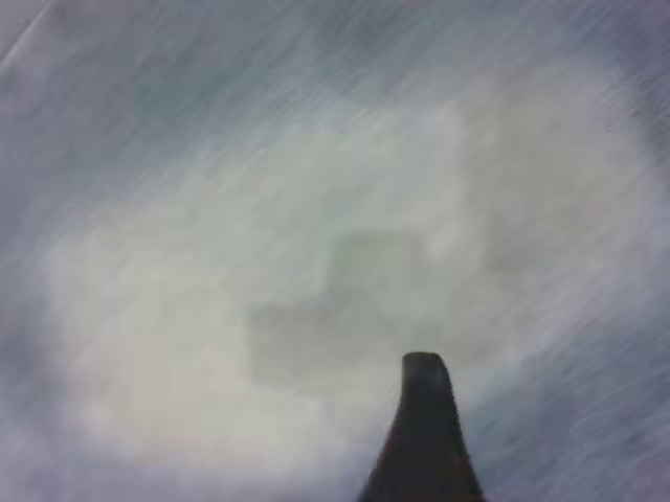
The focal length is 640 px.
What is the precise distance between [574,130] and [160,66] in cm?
11.7

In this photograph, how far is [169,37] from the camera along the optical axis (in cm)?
18.4

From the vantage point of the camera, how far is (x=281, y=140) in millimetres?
186

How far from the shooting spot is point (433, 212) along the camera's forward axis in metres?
0.18

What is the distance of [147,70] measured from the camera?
0.19m

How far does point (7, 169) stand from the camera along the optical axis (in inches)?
7.76

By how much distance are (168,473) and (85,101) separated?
119mm

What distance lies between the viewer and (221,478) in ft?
0.69

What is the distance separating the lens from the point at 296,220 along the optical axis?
19.0cm

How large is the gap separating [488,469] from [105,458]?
0.12 meters

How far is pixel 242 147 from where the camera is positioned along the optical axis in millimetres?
188

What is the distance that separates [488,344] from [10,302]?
14.9 cm

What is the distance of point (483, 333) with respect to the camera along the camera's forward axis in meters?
0.19

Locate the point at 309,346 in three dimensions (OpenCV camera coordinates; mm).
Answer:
(-10, 27, 193)

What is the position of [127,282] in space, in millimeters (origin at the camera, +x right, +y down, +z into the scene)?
(-67, 8, 200)

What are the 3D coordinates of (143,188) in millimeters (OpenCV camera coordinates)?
(-59, -21, 194)

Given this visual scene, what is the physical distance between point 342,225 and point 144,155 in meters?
0.06
